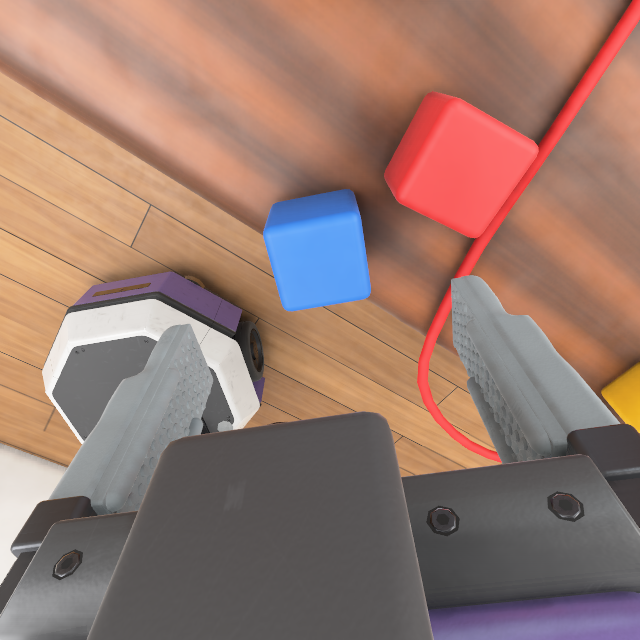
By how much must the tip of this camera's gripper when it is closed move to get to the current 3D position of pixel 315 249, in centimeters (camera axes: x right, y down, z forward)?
(-0.4, -4.0, 5.3)

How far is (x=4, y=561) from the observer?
1.20 meters

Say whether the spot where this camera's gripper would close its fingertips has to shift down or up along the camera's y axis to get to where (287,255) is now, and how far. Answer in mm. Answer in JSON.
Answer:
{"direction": "up", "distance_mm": 37}

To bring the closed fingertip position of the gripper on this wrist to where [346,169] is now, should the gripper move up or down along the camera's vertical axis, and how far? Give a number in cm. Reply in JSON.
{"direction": "up", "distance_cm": 9.0}

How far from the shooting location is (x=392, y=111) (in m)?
0.22

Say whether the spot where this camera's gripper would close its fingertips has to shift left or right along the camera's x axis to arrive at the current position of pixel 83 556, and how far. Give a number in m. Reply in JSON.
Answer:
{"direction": "left", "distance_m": 0.041}

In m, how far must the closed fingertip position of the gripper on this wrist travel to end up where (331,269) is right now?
0.07

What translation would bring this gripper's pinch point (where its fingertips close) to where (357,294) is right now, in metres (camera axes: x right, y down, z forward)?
(0.019, -0.018, 0.066)

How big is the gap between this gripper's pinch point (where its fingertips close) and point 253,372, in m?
0.93

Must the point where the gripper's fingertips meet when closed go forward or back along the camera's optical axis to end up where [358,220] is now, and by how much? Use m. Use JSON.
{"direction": "forward", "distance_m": 0.047}

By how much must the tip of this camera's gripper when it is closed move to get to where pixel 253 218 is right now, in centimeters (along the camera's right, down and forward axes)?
(-4.2, -6.7, 9.8)

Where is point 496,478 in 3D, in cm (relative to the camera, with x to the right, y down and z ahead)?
(2.8, 2.5, 6.7)

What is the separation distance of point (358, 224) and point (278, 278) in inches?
1.96

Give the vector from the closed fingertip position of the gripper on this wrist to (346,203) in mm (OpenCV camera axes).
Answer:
(12, -65, 58)

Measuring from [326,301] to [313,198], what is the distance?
59 millimetres

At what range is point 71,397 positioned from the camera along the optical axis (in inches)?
38.51

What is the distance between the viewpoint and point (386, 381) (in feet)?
4.20

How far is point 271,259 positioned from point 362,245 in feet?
0.15

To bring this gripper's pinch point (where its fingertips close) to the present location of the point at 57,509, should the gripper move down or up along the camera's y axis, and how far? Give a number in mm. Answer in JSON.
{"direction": "down", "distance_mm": 36}

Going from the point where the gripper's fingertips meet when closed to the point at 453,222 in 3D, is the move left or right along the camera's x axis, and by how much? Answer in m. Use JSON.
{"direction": "right", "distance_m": 0.064}
